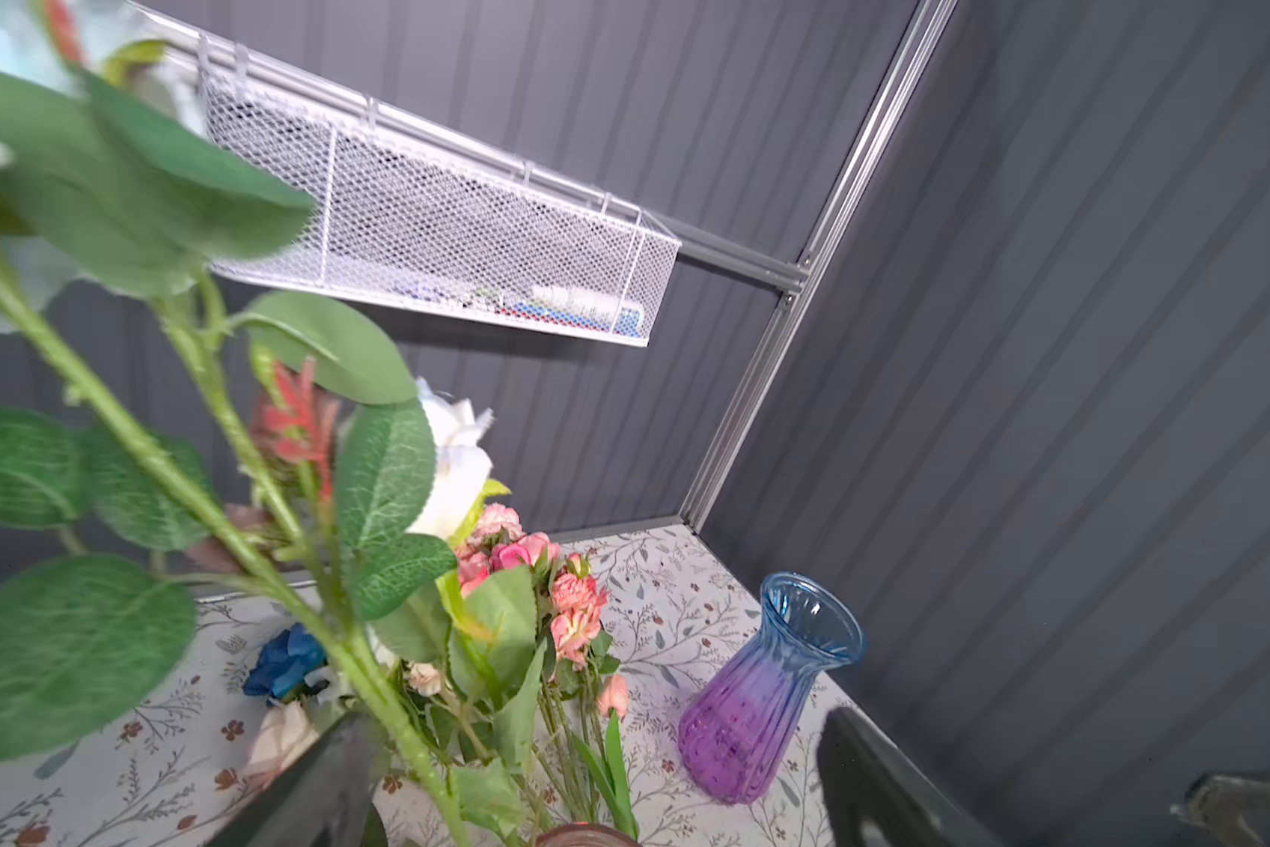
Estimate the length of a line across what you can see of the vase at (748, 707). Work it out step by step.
Real size ≈ 23.5 cm
Edge pixels: (695, 782), (830, 594)
Size in pixels = √((830 - 695)² + (782 - 594)²) = 231 px
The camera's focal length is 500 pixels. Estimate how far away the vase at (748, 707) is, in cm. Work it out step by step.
Distance = focal length × real size / size in pixels = 500 × 23.5 / 231 = 50.9 cm
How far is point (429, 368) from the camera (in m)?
0.573
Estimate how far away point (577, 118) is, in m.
0.515
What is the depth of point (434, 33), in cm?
41.7
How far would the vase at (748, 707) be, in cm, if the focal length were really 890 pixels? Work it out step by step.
Distance = focal length × real size / size in pixels = 890 × 23.5 / 231 = 90.5 cm
